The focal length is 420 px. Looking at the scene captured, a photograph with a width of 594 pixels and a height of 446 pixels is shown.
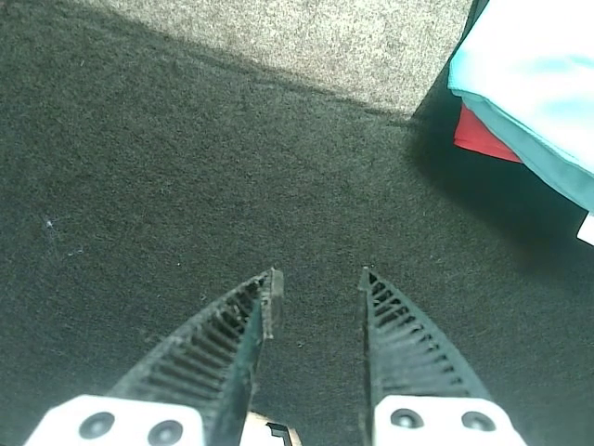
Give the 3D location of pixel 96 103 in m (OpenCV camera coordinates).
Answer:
(-0.123, -0.069, 0.244)

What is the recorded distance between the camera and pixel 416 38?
25.7 cm

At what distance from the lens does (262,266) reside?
0.848 feet

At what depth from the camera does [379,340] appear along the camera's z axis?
103 millimetres

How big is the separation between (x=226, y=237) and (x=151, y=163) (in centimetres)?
6.2

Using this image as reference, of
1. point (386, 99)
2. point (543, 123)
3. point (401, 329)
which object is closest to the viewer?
point (401, 329)

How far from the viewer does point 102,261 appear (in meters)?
0.250

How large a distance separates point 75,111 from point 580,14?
27.4cm

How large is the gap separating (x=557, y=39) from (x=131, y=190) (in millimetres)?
241

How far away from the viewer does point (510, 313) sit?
0.903 ft

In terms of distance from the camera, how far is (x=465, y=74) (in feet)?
0.666

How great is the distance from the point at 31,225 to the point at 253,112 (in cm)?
14.6

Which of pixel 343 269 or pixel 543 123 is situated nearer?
pixel 543 123

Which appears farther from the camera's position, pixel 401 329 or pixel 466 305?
pixel 466 305

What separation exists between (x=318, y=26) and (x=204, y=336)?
0.210m

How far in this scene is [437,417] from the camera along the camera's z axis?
77mm

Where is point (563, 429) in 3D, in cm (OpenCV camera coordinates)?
(17.3, 14.0, 28.3)

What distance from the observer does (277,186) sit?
0.256 meters

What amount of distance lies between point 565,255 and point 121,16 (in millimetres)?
311

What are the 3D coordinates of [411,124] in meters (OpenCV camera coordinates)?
(0.064, -0.062, 0.261)

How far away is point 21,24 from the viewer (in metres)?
0.237

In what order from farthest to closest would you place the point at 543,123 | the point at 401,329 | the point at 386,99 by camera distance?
the point at 386,99 > the point at 543,123 > the point at 401,329
